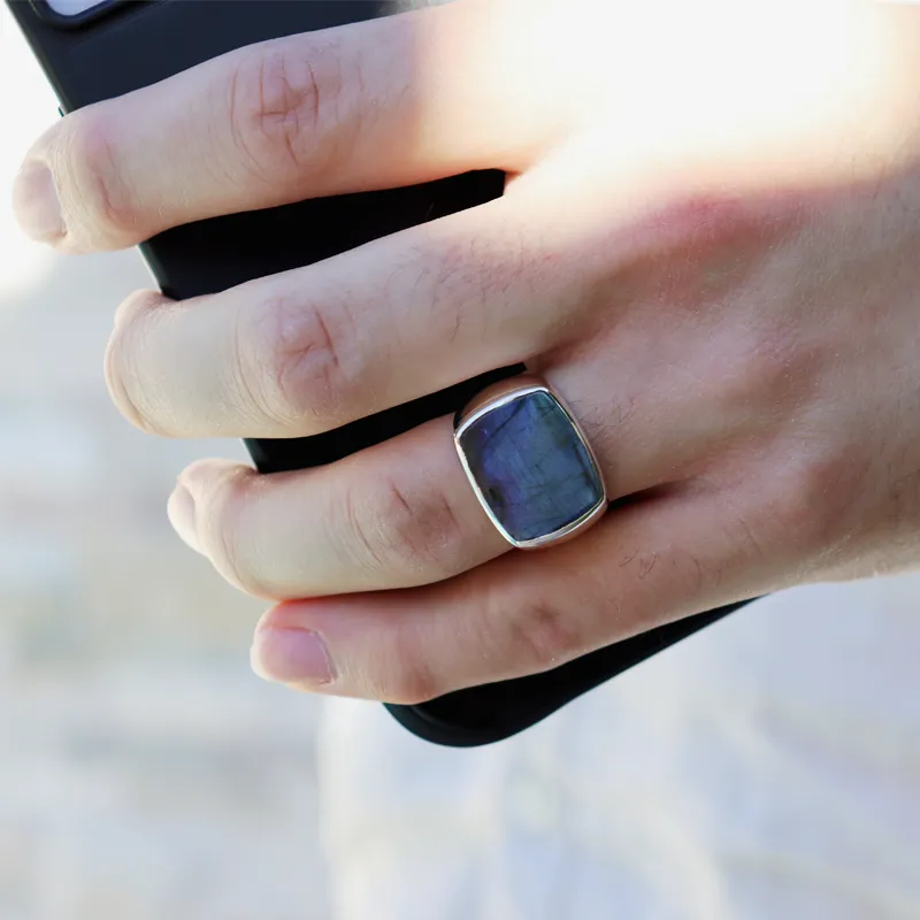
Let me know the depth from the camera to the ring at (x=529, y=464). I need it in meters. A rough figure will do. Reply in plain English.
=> The ring at (x=529, y=464) sits about 0.22 meters away.
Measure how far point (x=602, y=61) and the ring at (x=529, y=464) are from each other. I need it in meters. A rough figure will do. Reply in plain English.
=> I'd say 0.06 meters.
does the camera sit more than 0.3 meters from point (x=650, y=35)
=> No.
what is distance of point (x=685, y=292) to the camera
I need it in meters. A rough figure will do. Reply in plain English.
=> Around 0.23 meters.
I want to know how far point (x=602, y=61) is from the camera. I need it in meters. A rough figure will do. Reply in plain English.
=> The depth is 0.23 meters.
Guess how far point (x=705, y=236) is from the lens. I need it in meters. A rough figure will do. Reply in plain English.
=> Looks like 0.23 meters.
